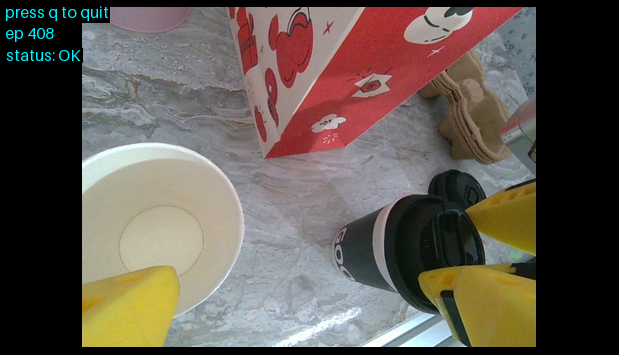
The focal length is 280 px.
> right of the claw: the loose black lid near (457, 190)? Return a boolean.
true
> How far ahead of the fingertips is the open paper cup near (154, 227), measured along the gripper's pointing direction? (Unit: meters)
0.115 m
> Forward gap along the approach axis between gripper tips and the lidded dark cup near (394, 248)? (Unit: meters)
0.089 m
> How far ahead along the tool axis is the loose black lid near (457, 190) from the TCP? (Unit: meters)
0.254 m
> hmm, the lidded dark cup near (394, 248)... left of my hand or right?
right
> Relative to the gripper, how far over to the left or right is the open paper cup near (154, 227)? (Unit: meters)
left by 0.132 m
